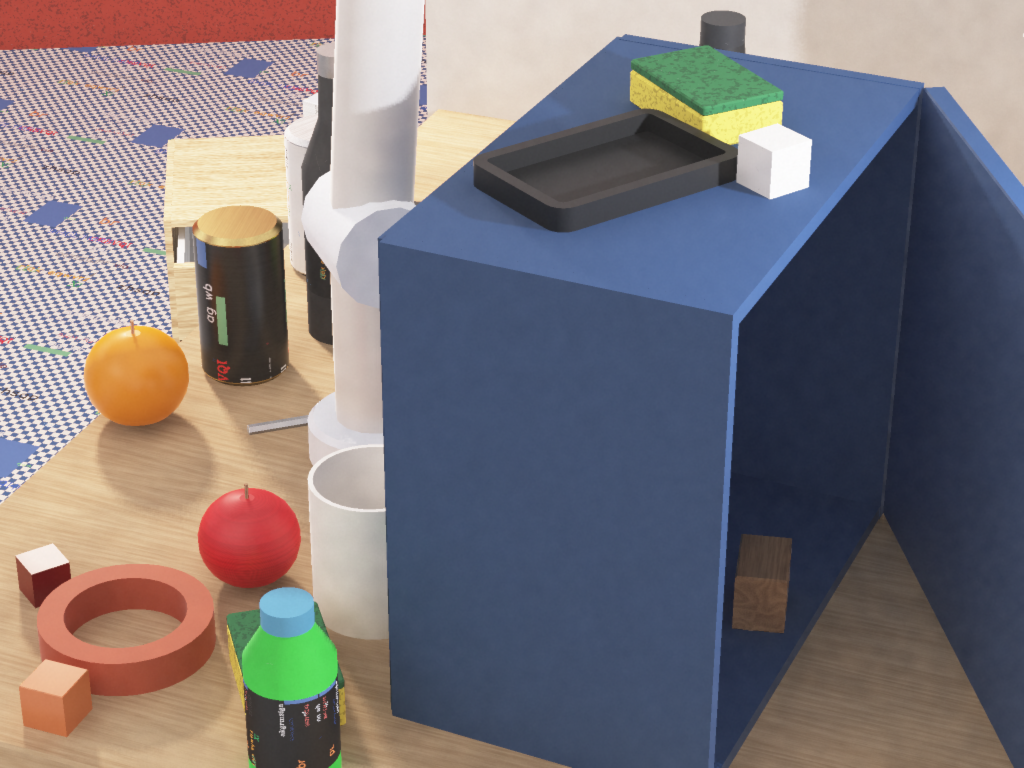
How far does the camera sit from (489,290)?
4.017 ft

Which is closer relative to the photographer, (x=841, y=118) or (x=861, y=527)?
(x=841, y=118)

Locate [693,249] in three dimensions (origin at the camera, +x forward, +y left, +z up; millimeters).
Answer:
(1235, -96, 71)

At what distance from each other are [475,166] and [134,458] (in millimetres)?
467

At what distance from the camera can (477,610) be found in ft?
4.36

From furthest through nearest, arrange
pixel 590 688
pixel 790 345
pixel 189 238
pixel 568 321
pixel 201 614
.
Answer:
pixel 189 238
pixel 790 345
pixel 201 614
pixel 590 688
pixel 568 321

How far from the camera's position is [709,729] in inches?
50.95

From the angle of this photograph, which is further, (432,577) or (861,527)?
(861,527)

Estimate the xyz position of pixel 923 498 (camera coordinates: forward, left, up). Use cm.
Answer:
(149.1, -26.3, -7.3)

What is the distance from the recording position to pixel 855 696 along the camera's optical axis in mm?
1411

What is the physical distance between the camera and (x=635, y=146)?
134.7 centimetres

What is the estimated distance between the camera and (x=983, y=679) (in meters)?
1.39

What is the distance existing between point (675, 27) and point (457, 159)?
22.9 centimetres

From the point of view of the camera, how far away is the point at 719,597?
4.115ft

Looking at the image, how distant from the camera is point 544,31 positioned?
2.14m

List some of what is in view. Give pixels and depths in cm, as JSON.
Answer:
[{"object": "bottle", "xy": [291, 687], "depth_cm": 128.7}, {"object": "sponge", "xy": [706, 92], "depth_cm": 135.4}]

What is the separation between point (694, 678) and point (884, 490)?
34.7cm

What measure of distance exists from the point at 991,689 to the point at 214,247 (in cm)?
65.0
